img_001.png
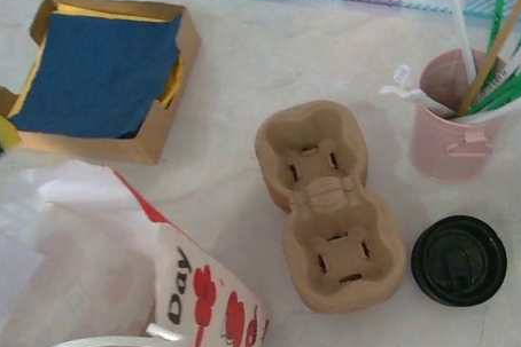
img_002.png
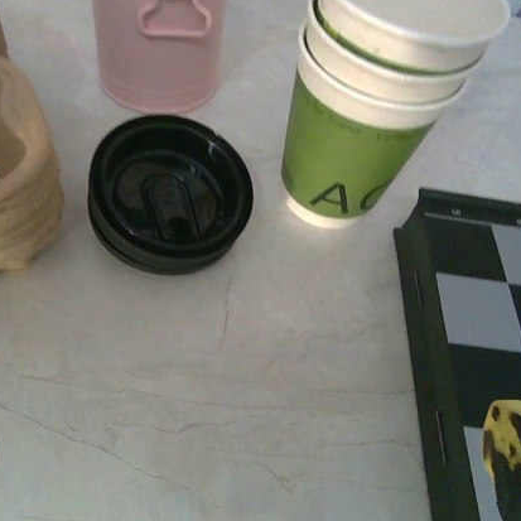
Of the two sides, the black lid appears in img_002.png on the left.
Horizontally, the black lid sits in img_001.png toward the right.
